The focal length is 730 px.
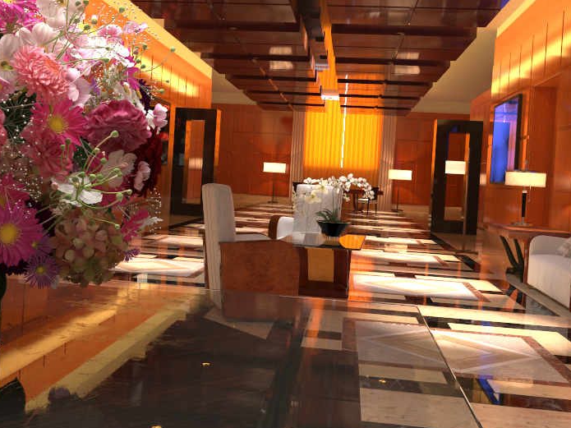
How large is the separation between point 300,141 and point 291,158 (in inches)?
29.3

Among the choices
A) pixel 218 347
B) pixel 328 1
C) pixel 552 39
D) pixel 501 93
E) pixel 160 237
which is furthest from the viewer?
pixel 501 93

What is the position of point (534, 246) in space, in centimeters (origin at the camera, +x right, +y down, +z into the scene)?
(263, 34, 793)

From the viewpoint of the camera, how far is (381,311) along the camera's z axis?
1741 millimetres

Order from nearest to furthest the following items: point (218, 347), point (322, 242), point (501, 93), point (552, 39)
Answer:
point (218, 347) < point (322, 242) < point (552, 39) < point (501, 93)

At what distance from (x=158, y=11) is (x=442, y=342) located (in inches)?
273

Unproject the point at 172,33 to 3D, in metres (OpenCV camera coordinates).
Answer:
(-1.86, -2.96, 11.73)

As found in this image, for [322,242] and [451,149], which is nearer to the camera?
[322,242]

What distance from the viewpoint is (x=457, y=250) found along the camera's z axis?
11.7 meters

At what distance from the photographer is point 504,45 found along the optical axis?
13.6 meters

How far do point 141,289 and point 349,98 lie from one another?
1858 cm

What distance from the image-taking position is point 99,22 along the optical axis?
1181cm

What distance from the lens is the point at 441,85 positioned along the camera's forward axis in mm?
23187

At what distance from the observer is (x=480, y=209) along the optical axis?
18790 millimetres

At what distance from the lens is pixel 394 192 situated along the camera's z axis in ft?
91.2

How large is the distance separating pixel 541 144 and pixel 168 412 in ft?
36.9

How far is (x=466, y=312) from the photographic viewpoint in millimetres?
6226

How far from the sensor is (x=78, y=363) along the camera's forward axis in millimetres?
1110

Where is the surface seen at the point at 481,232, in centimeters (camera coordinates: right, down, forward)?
(451, 43, 1721)

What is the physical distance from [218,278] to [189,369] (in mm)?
4052

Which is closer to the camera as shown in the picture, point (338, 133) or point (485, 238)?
point (485, 238)

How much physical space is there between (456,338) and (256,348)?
4.11 m
